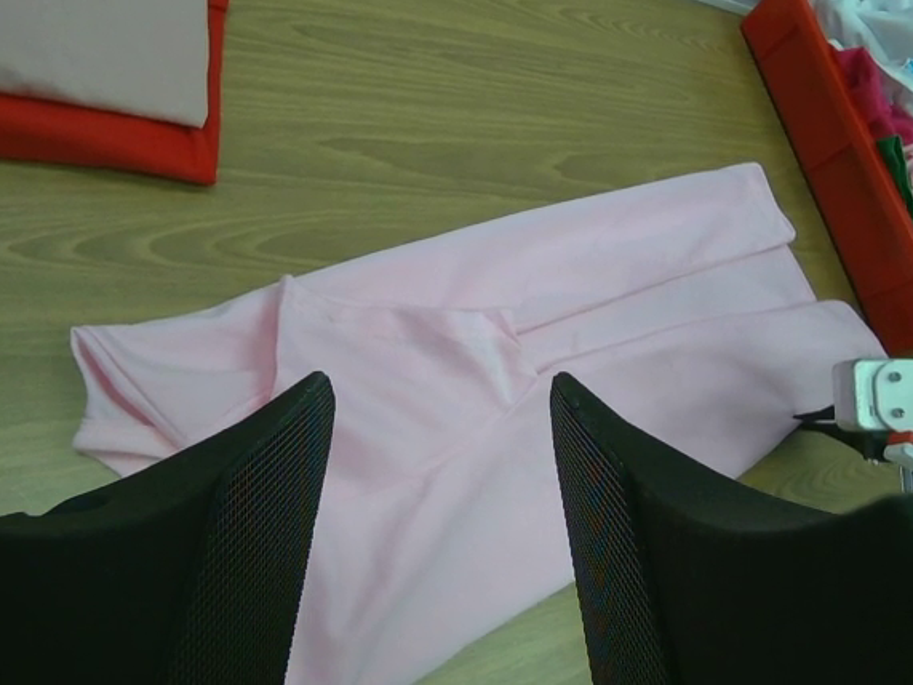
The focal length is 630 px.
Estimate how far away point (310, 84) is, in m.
0.426
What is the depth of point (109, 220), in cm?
33.6
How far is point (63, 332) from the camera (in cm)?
30.8
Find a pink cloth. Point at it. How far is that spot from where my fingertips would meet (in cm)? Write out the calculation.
Where the fingertips would meet: pixel (437, 387), depth: about 14.9 cm
Pink cloth: pixel (664, 292), depth: about 49.8 cm
Forward = object depth - fingertip depth = 49.8 - 14.9 = 34.9 cm
Right of the fingertips: about 16.5 cm
Down from the fingertips: about -3.2 cm
Total distance = sqrt(forward^2 + right^2 + down^2) = sqrt(34.9^2 + 16.5^2 + (-3.2)^2) = 38.7 cm
